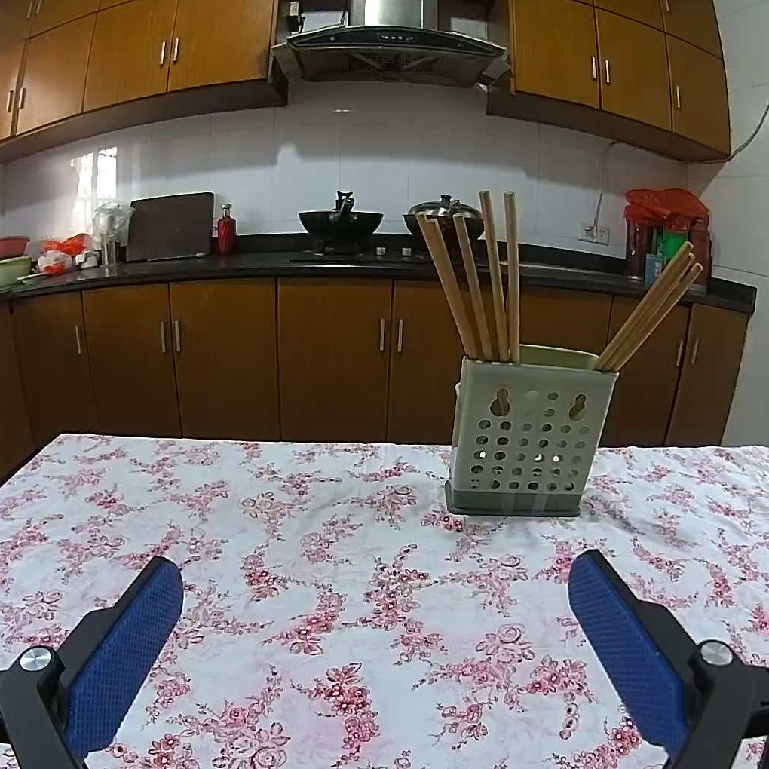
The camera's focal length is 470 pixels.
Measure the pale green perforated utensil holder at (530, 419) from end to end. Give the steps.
True size ≈ 15.5 cm
Edge pixels: (520, 515), (541, 346)
Size in the image = √((541 − 520)² + (515 − 346)²) = 170 px
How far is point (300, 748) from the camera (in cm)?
19.5
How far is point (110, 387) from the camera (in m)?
1.541
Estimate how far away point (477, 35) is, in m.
1.534
